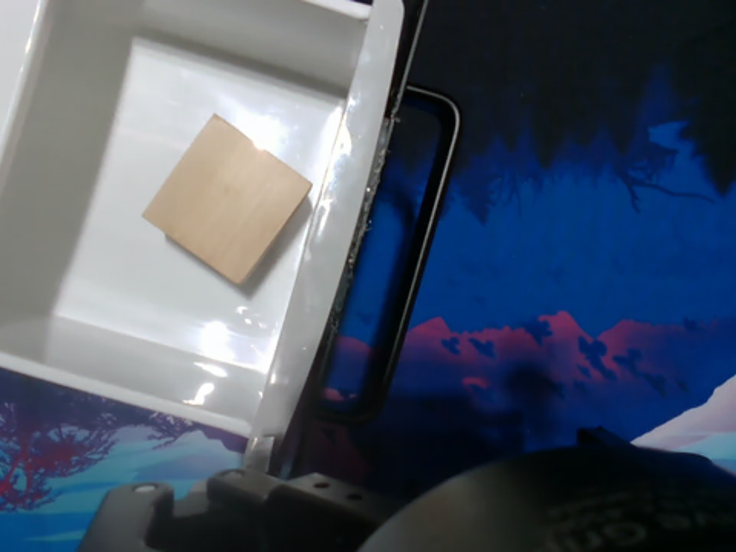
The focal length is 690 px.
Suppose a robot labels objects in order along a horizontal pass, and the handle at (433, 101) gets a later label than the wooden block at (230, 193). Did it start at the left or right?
left
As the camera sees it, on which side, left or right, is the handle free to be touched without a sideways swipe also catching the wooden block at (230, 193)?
right
